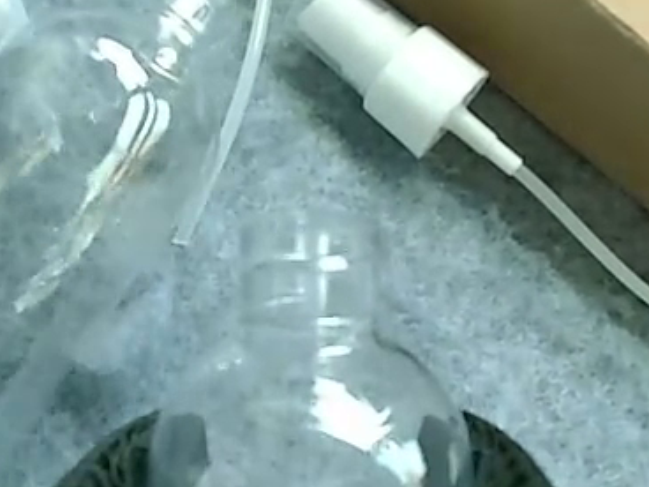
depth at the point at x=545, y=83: 0.17 m
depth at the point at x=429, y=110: 0.16 m
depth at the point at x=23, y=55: 0.16 m
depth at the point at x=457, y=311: 0.17 m
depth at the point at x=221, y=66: 0.18 m
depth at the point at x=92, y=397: 0.15 m
